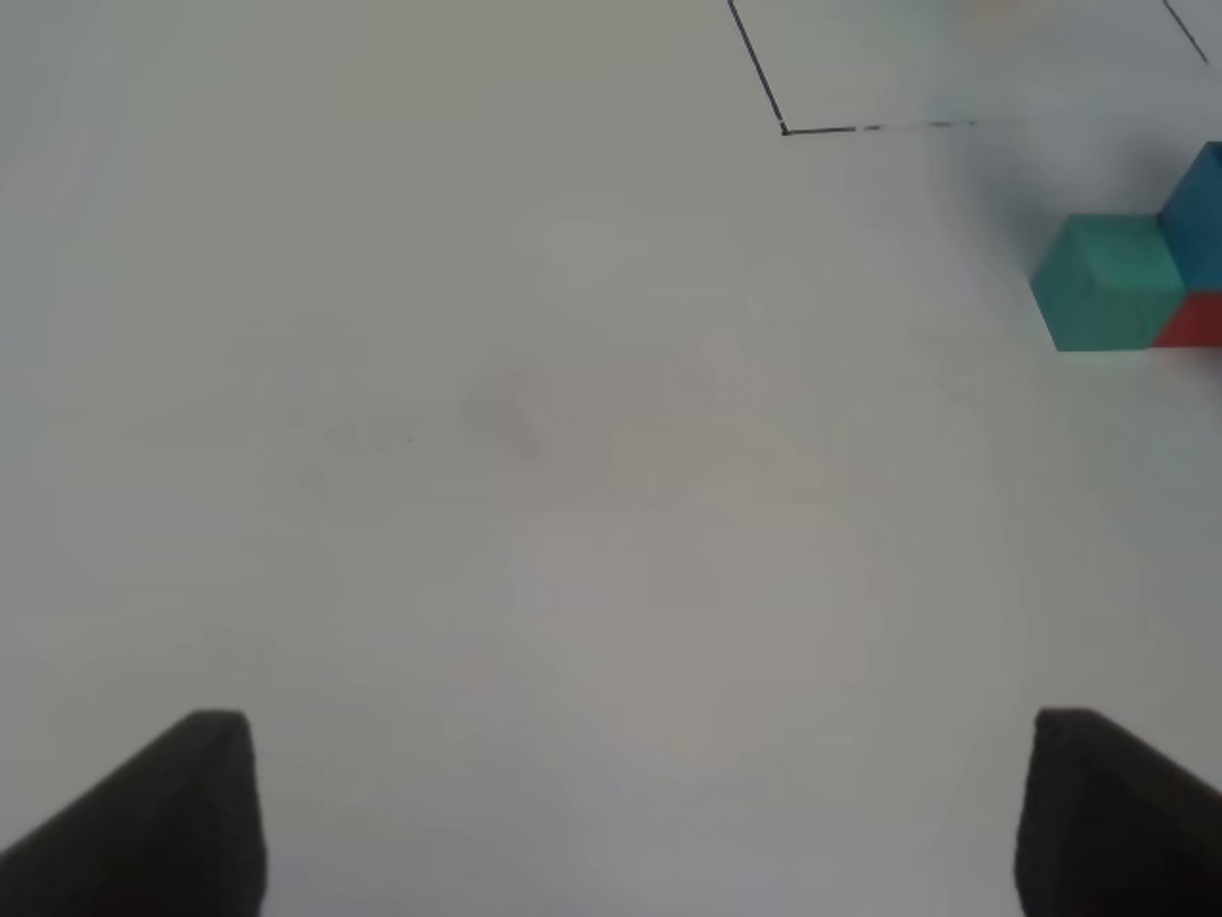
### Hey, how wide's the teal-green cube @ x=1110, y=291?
around 5.8 cm

